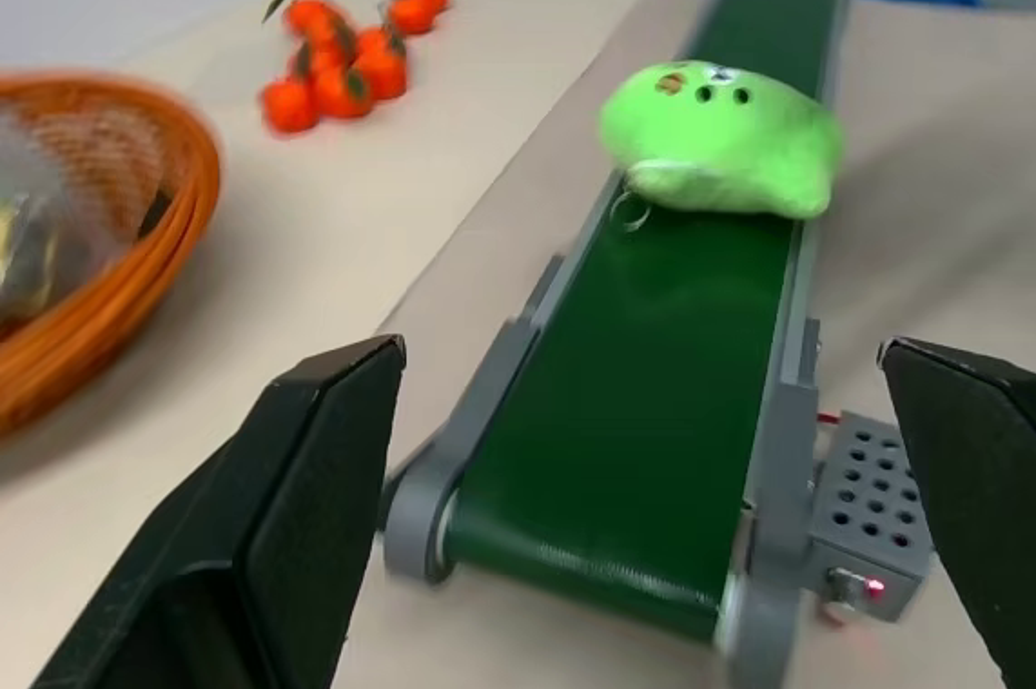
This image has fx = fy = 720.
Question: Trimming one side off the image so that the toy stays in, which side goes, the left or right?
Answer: Left

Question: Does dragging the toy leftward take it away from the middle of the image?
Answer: No

